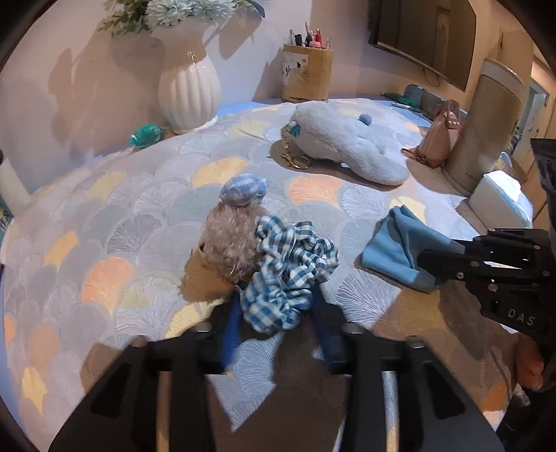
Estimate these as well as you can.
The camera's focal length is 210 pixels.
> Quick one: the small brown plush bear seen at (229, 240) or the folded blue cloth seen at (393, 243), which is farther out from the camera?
the folded blue cloth
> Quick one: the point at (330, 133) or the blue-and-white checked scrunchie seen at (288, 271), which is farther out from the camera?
the point at (330, 133)
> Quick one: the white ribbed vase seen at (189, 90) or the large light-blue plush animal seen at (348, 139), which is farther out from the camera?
the white ribbed vase
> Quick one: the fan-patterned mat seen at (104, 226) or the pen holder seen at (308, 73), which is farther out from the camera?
the pen holder
